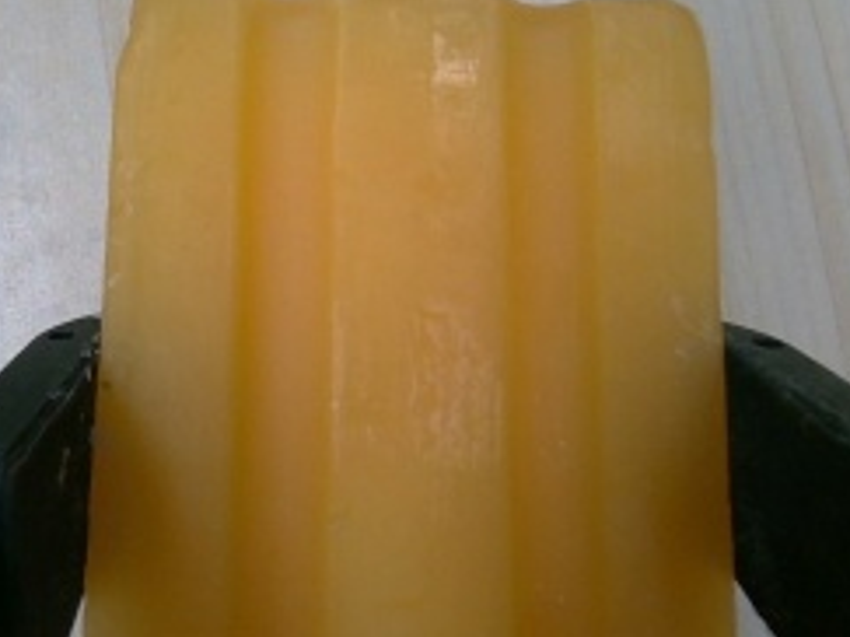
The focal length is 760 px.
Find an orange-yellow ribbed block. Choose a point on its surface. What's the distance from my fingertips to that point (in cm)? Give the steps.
Where the fingertips would meet: pixel (384, 344), depth ~ 11.2 cm
Orange-yellow ribbed block: pixel (411, 537), depth ~ 7.7 cm
Ahead = object depth - fingertip depth = 7.7 - 11.2 = -3.5 cm
Right of the fingertips ~ 0.0 cm
Down from the fingertips ~ 1.7 cm
Straight-line distance = sqrt(ahead**2 + right**2 + down**2) = sqrt((-3.5)**2 + 0.0**2 + 1.7**2) = 3.9 cm
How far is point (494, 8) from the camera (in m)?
0.09
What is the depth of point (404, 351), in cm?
8.0
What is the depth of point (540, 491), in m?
0.08
